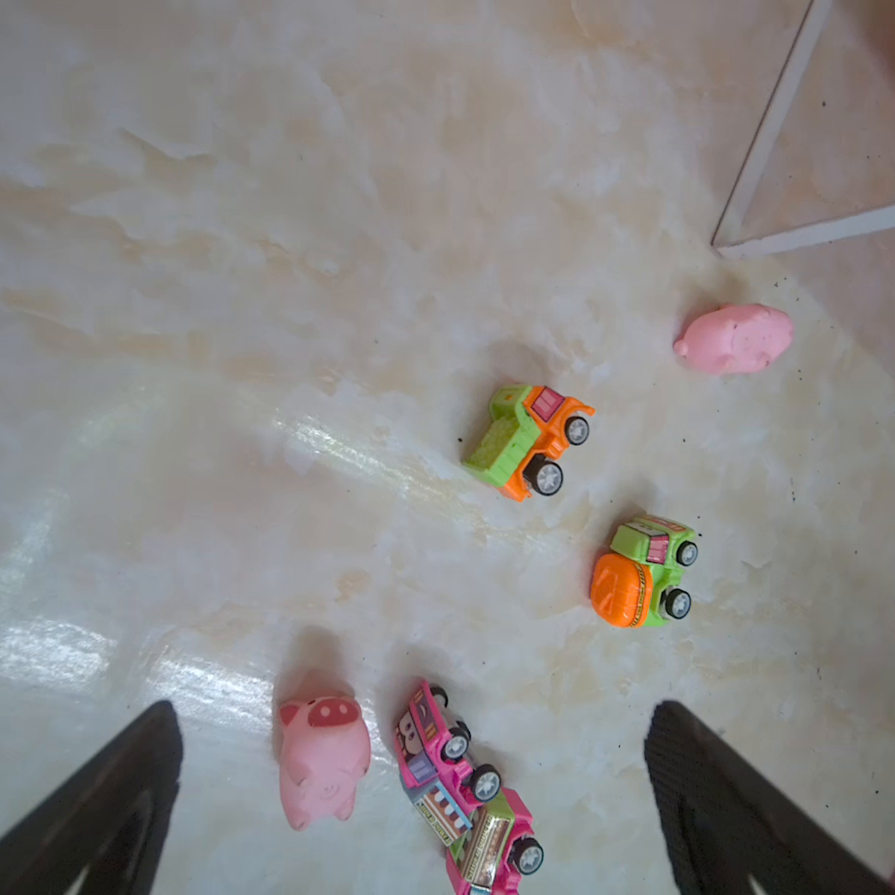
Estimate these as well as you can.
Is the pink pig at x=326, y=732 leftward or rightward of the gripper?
left
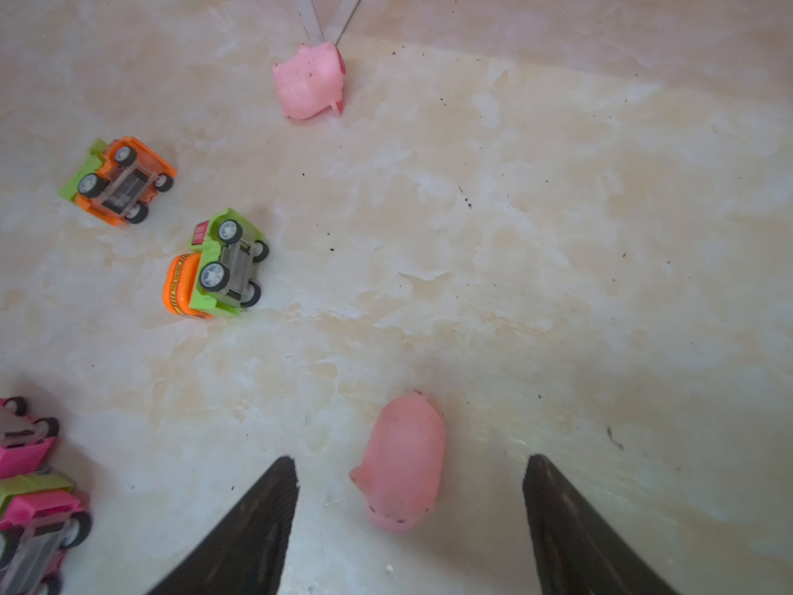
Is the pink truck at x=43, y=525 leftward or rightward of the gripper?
left
